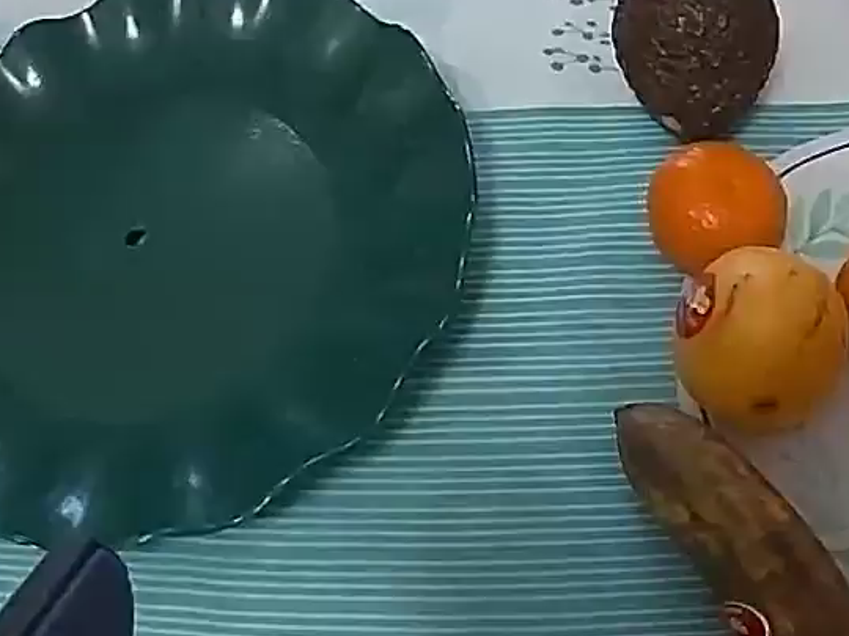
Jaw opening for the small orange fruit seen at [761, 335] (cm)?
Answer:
5.0 cm.
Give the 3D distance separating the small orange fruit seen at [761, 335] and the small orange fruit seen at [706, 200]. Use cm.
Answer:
5.9 cm.
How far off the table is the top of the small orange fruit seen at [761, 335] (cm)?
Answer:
5.4 cm.
